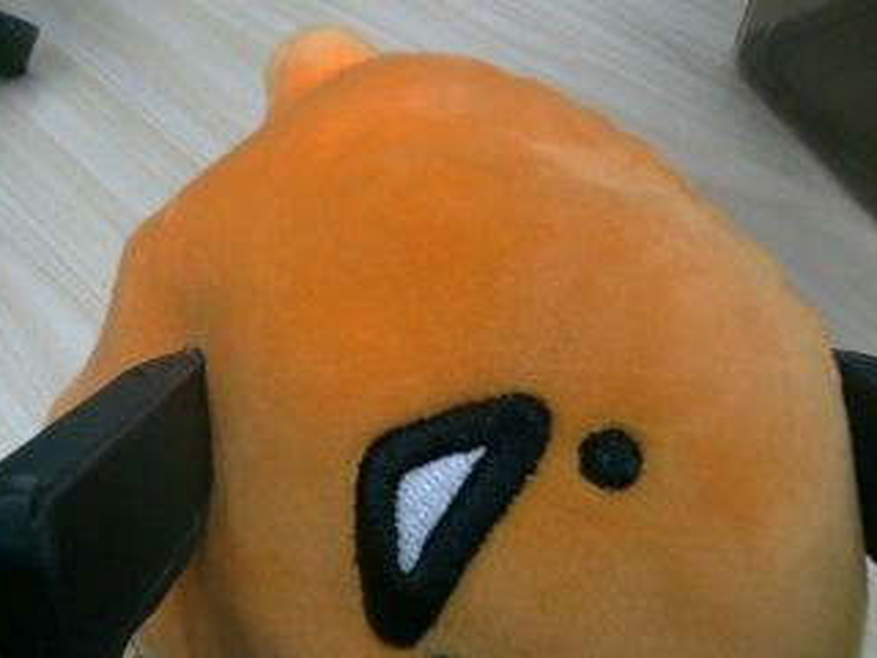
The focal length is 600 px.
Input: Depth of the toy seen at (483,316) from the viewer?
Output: 0.074 m
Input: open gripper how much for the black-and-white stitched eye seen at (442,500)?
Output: 0.017 m
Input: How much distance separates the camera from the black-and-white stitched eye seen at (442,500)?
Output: 0.068 m
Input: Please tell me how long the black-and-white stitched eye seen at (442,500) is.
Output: 0.026 m
